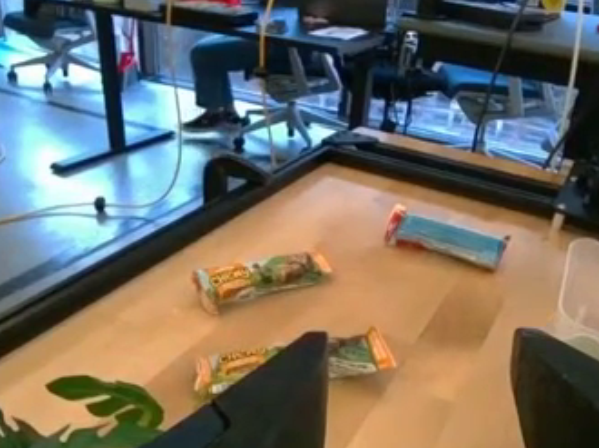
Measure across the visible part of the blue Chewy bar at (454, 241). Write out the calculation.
Actual span ≈ 11.6 cm
Opposite edges: (389, 223), (501, 255)
Span in the image = √((501 − 389)² + (255 − 223)²) = 116 px
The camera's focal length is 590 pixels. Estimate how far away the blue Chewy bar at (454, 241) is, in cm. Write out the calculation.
Depth = focal length × actual span ÷ span in the image = 590 × 11.6 ÷ 116 = 59.0 cm
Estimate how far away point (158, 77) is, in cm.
391.1
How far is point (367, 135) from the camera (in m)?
0.900
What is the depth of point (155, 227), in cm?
55.5
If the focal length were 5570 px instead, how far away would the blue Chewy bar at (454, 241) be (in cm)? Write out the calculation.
Depth = focal length × actual span ÷ span in the image = 5570 × 11.6 ÷ 116 = 557.0 cm
